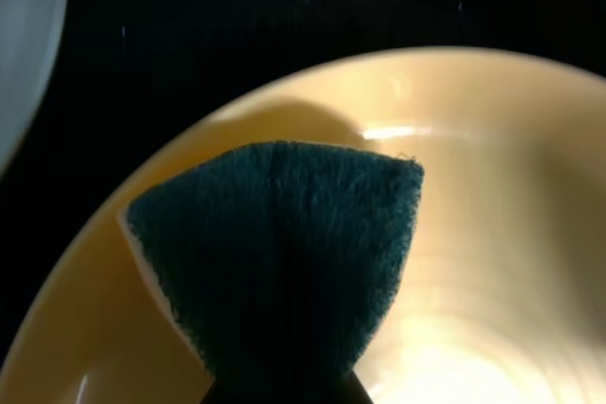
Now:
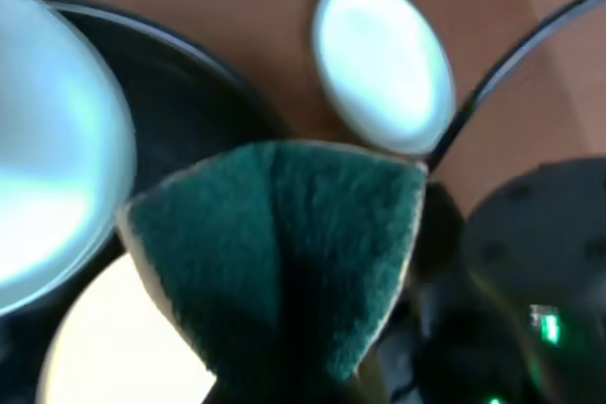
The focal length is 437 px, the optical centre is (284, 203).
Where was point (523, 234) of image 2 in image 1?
out of view
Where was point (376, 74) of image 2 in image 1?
out of view
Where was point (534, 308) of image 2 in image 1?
moved
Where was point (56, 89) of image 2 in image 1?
out of view
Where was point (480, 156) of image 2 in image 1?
out of view
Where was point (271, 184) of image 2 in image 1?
moved
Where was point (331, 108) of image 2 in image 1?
out of view
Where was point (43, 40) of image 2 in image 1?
out of view
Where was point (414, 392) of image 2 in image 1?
out of view
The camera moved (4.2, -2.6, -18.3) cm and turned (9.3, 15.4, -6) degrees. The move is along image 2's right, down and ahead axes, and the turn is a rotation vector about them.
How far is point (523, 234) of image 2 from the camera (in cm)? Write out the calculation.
In image 1: out of view, so can't triangulate
Depth by eye: about 12.3 cm
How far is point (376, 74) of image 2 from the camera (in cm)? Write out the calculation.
In image 1: out of view, so can't triangulate
Depth by eye: about 45.1 cm
